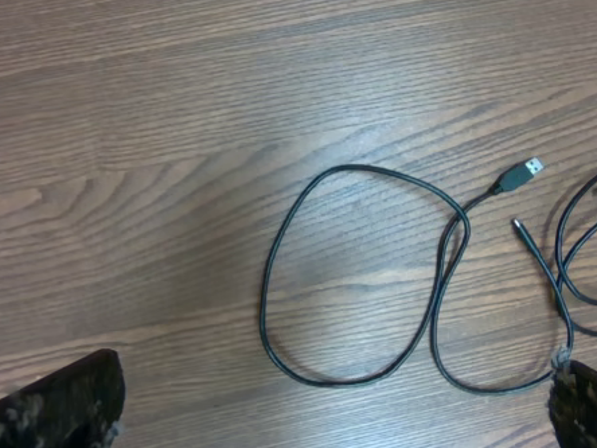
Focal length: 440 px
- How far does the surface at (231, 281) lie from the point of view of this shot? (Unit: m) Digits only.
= 0.363
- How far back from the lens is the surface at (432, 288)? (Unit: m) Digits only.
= 0.362
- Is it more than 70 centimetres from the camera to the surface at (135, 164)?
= No.
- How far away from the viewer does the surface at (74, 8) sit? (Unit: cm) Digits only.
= 35.7
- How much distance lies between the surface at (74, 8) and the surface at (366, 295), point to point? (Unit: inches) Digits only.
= 12.7
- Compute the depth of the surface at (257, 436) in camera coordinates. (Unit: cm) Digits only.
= 36.9
